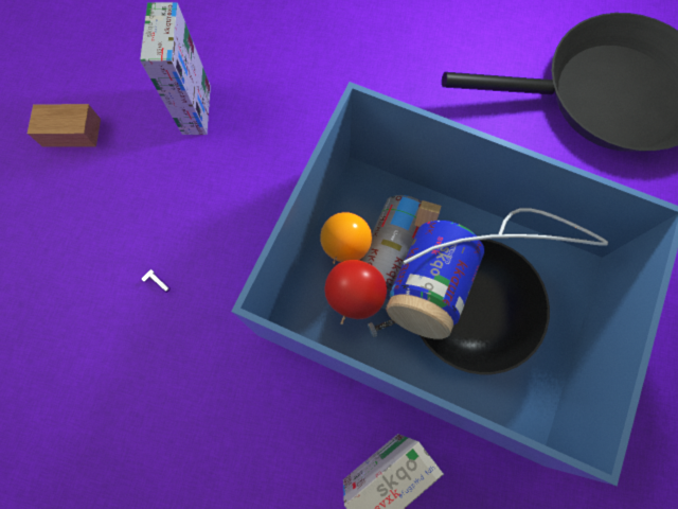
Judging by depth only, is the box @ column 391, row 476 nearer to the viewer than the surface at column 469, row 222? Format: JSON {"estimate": true}
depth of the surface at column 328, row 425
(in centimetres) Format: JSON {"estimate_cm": 63.7}
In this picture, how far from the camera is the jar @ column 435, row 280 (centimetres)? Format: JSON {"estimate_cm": 53.9}
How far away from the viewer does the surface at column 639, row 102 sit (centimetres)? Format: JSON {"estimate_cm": 77.3}
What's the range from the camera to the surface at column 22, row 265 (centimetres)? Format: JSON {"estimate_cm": 70.0}
